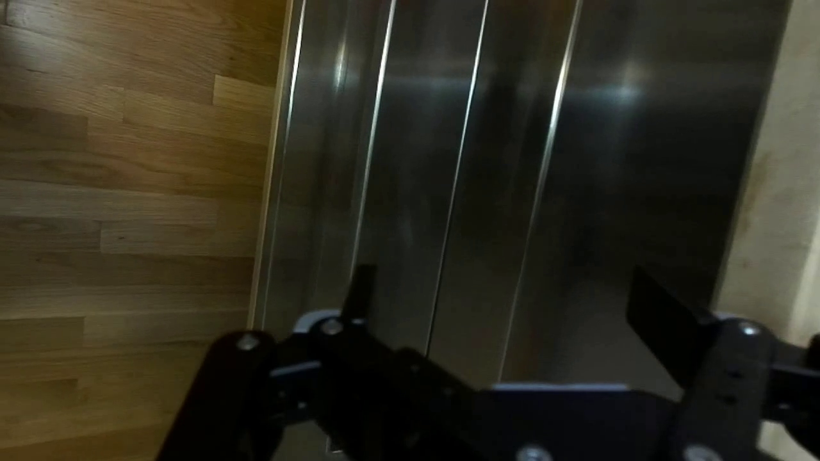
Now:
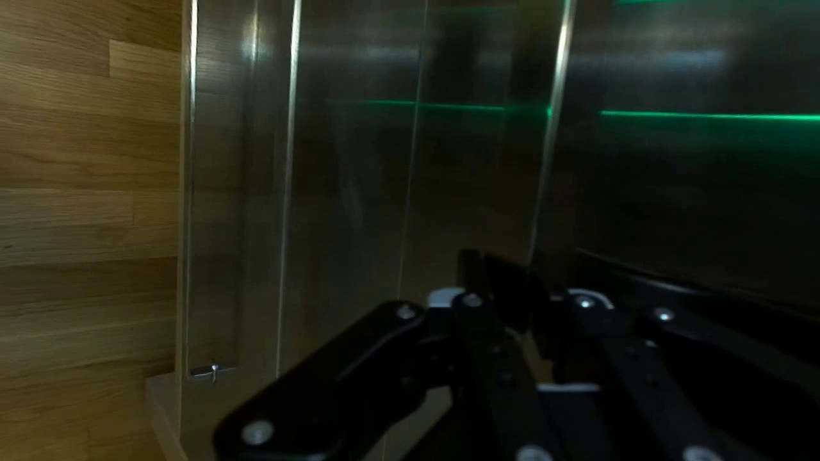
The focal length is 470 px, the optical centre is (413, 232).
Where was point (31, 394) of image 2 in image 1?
[125, 361]
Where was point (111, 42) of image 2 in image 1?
[217, 77]
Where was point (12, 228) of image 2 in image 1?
[126, 223]
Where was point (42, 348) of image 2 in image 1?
[137, 324]
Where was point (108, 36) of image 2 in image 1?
[215, 72]
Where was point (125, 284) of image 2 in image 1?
[206, 277]
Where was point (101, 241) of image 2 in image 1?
[191, 239]
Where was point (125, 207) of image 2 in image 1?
[212, 212]
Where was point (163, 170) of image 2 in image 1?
[245, 183]
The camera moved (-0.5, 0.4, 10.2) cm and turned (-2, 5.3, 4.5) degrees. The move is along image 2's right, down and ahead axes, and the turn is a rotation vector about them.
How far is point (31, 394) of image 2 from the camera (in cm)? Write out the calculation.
In image 1: (125, 361)
Lens distortion: small
With the camera's turn undone = (125, 361) rotated by (2, -5.3, -4.5) degrees = (76, 376)
Disparity in x = 76 - 31 = 45 px
Pixels from centre = 76 - 413 = -337 px
Depth = (focal length * move right - pixels from centre * move ahead) / disparity = (470 * (-0.5) - (-337) * 10.2) / 45 = (-235 - (-3437.4)) / 45 = 3202.4 / 45 = 71.2 cm
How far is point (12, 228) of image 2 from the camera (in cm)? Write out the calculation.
In image 1: (126, 223)
Lens distortion: small
With the camera's turn undone = (126, 223) rotated by (2, -5.3, -4.5) degrees = (62, 231)
Disparity in x = 62 - 12 = 50 px
Pixels from centre = 62 - 413 = -351 px
Depth = (focal length * move right - pixels from centre * move ahead) / disparity = (470 * (-0.5) - (-351) * 10.2) / 50 = (-235 - (-3580.2)) / 50 = 3345.2 / 50 = 66.9 cm
